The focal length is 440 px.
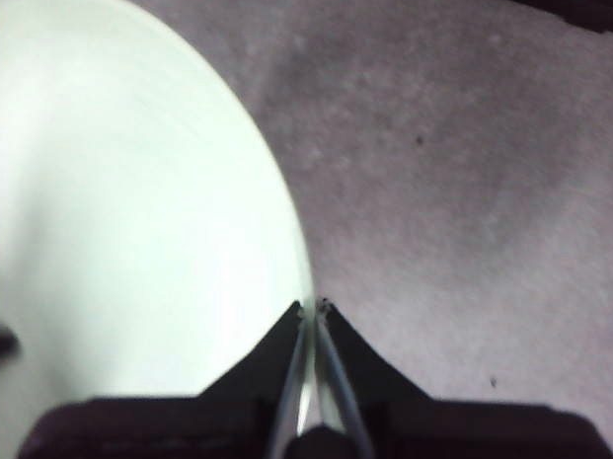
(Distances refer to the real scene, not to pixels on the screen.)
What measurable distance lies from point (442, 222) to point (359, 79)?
117 millimetres

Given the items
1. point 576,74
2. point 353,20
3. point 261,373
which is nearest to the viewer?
point 261,373

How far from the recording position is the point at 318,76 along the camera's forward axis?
326mm

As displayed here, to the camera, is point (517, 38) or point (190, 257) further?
point (517, 38)

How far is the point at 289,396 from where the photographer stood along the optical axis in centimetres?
9.1

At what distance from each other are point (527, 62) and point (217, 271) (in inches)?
9.22

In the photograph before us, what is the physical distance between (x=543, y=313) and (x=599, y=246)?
0.174ft

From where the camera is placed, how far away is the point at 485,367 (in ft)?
0.978

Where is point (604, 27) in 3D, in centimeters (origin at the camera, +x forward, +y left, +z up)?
(25.5, -17.4, 11.8)

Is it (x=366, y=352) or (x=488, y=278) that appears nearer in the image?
(x=366, y=352)

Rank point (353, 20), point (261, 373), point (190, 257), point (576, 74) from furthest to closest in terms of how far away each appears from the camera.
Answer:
point (353, 20) → point (576, 74) → point (190, 257) → point (261, 373)

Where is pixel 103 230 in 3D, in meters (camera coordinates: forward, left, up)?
(0.188, 0.085, 0.000)

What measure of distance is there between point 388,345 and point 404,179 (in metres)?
0.121

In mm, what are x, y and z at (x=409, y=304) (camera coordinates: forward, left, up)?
(314, -73, -53)

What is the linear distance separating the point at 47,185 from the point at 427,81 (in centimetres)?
23.3

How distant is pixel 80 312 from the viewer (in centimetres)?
19.7

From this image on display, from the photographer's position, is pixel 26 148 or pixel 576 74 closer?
pixel 26 148

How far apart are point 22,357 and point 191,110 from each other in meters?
0.140

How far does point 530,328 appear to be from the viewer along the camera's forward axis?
286 mm

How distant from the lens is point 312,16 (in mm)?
324

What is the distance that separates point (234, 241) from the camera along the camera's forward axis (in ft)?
0.543

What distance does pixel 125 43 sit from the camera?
0.516 ft

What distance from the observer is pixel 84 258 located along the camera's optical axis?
7.62 inches
